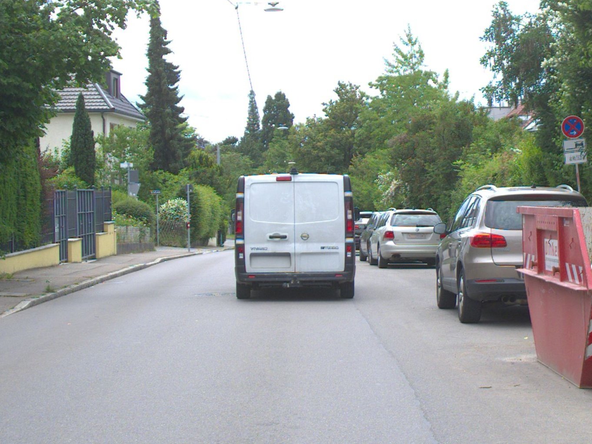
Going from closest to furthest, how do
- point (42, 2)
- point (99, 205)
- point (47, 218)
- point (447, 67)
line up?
point (42, 2) → point (47, 218) → point (99, 205) → point (447, 67)

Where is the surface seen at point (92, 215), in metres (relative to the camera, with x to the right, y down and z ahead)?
(-5.83, -0.19, 42.73)

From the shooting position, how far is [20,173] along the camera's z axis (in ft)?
94.9

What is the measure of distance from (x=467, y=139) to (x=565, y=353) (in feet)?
146

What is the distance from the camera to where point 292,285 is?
21.9 metres

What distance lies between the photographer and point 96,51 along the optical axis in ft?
87.8

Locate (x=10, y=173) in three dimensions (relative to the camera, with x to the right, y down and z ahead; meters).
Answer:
(-5.51, -0.94, 28.83)

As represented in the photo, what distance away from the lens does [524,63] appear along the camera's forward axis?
3152 cm

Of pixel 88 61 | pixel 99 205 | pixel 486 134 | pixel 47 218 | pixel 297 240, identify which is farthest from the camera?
pixel 486 134

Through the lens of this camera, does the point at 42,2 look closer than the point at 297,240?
No

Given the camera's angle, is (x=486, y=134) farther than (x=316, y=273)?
Yes

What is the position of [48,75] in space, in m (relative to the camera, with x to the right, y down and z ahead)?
(-4.56, -2.70, 27.57)

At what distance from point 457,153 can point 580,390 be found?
44.4m

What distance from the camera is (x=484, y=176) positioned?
4721 centimetres

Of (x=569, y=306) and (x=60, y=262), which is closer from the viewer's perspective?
(x=569, y=306)

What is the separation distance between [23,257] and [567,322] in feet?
69.3

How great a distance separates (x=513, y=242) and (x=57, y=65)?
1275cm

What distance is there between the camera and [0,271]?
29584 mm

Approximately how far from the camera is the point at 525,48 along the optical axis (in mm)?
31388

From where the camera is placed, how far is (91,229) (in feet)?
140

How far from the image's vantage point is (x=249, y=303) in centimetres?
2247

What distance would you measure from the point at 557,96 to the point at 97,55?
1099 cm

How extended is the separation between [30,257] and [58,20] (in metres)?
6.21
